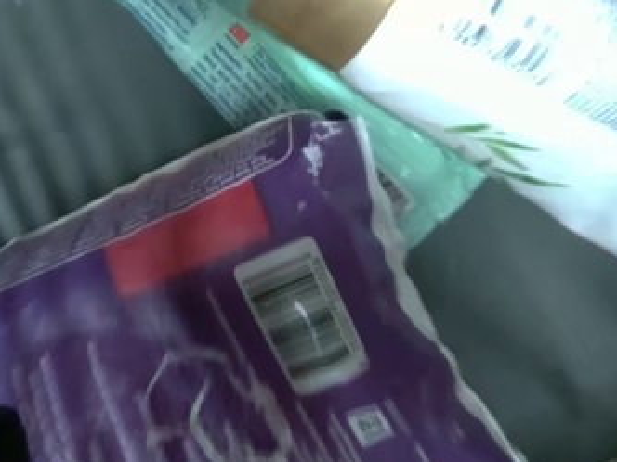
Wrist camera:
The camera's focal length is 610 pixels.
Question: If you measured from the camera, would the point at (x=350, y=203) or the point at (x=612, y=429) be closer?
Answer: I'd say the point at (x=350, y=203).

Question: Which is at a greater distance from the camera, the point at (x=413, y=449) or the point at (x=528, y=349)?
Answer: The farther one is the point at (x=528, y=349).

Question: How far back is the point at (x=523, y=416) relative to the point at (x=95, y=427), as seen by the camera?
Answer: That's about 6.0 centimetres.

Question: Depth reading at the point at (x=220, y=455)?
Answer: Its depth is about 13.2 centimetres.

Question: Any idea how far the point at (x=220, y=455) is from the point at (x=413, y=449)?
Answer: My estimate is 4.2 centimetres.

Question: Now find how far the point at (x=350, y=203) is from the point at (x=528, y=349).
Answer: Estimated: 9.8 centimetres.

